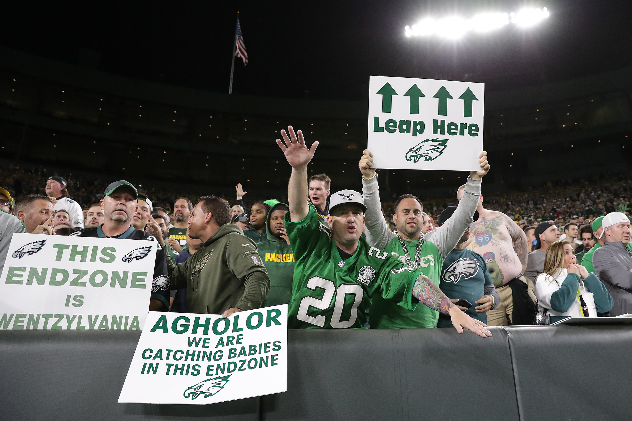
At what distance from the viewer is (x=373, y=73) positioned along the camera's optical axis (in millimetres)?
28719

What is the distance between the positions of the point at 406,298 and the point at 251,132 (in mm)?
27916

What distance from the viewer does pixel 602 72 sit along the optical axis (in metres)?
24.0

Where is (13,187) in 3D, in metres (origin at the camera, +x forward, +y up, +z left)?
(19.72, 1.17, 15.08)

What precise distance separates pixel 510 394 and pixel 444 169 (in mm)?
1568

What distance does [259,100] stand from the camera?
90.0 ft

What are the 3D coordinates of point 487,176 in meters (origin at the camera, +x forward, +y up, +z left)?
(28.92, 2.46, -12.56)

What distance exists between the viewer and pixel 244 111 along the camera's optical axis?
27.3 m

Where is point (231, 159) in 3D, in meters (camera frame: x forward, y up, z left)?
(29.11, 3.77, 6.23)

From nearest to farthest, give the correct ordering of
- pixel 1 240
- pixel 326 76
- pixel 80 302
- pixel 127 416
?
1. pixel 127 416
2. pixel 80 302
3. pixel 1 240
4. pixel 326 76

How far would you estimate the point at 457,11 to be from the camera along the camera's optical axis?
19312 mm

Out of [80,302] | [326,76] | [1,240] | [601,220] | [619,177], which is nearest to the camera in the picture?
[80,302]

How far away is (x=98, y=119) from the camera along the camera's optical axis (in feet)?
86.4

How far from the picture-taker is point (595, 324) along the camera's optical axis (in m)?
2.12

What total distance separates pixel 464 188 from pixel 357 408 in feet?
7.26

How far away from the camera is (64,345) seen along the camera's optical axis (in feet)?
5.87

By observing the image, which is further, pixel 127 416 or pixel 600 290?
pixel 600 290

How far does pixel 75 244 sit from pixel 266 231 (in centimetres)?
184

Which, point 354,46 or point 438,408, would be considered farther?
point 354,46

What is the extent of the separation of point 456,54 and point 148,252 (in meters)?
25.2

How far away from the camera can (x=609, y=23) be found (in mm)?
24297

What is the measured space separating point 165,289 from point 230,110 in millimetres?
26028

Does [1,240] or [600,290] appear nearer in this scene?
[1,240]
